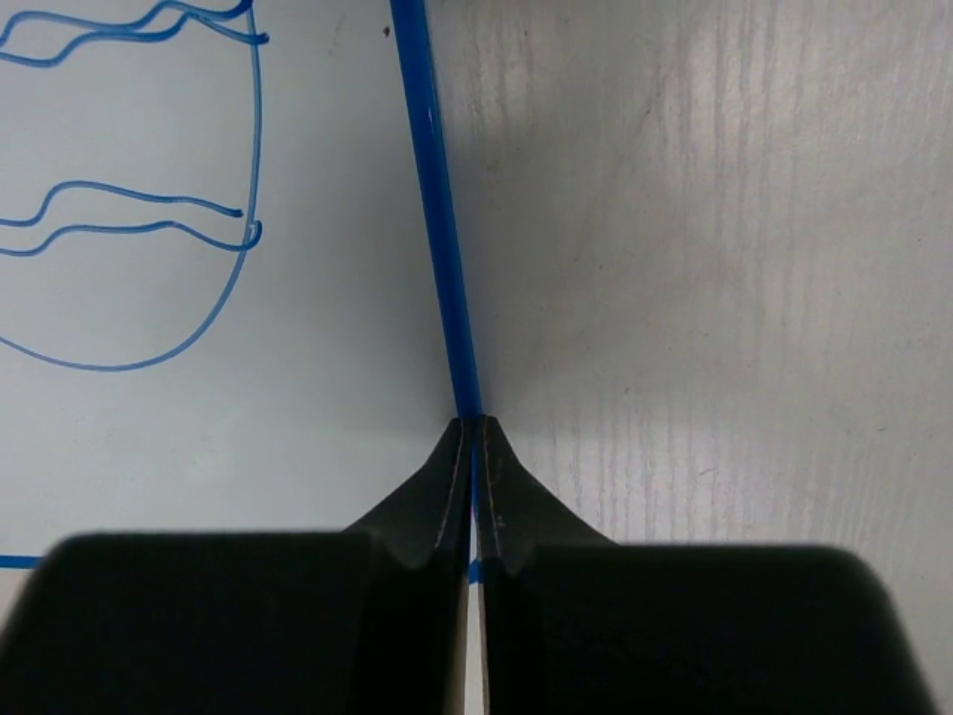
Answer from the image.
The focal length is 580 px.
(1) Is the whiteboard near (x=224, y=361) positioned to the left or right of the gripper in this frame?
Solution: left
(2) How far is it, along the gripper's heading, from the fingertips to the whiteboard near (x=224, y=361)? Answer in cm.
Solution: around 1.8 centimeters
